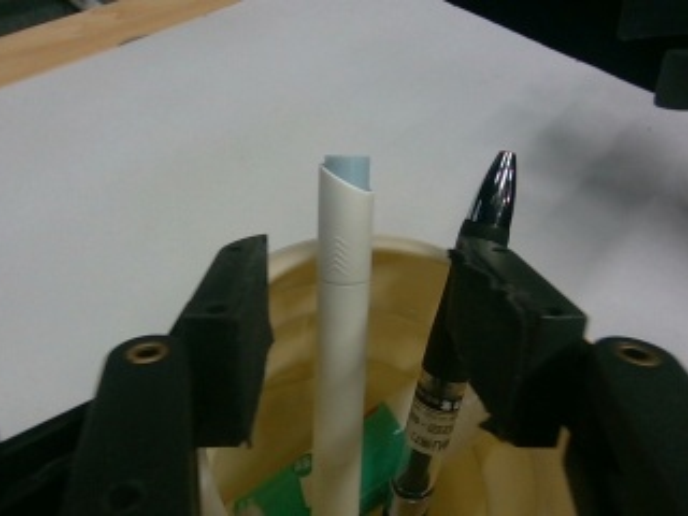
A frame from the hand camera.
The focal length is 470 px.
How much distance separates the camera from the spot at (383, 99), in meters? Approximately 0.338 meters
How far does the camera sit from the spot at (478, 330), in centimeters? Approximately 8.4 centimeters
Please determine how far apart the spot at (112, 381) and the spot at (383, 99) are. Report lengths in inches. Approximately 12.2 inches
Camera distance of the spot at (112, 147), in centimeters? Approximately 26.6 centimeters
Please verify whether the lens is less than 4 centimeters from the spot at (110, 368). No
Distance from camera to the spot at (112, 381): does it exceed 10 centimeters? No
